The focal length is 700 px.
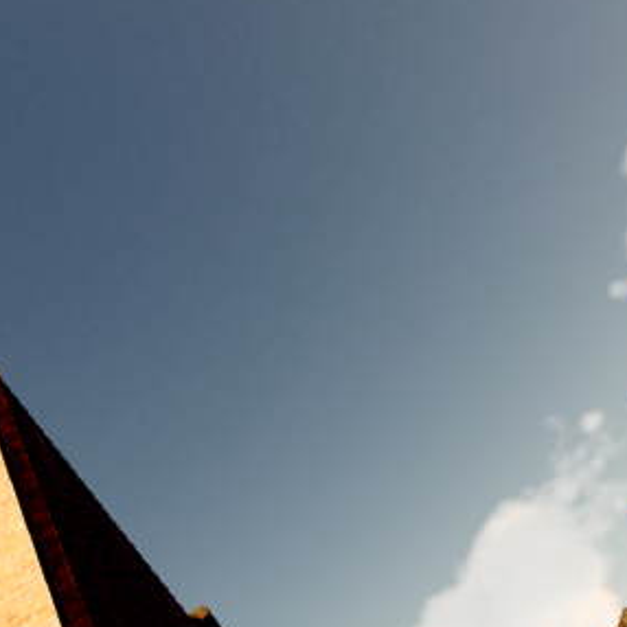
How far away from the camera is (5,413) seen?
671 centimetres

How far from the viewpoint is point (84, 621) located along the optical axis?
5.01 m

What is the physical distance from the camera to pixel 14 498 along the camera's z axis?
5.67 m

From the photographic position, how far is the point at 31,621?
4.84 meters

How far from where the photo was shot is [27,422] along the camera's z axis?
7.34 metres

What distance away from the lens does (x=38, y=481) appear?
20.0 ft
